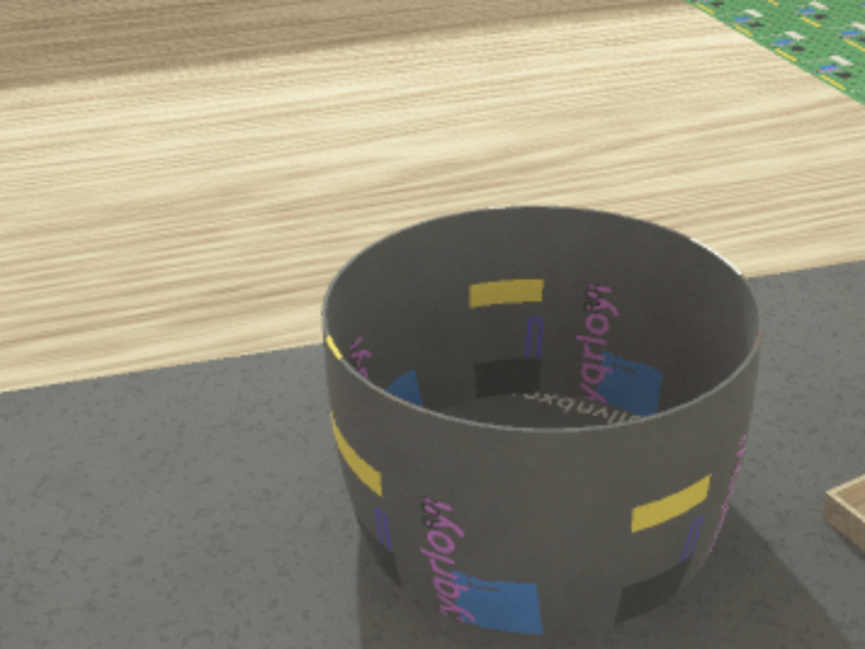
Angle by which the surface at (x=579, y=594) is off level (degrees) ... 80
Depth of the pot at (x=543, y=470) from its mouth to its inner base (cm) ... 7
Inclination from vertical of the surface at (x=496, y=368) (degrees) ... 11
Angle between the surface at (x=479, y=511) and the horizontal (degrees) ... 87
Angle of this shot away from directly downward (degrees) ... 59
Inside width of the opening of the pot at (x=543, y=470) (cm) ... 13
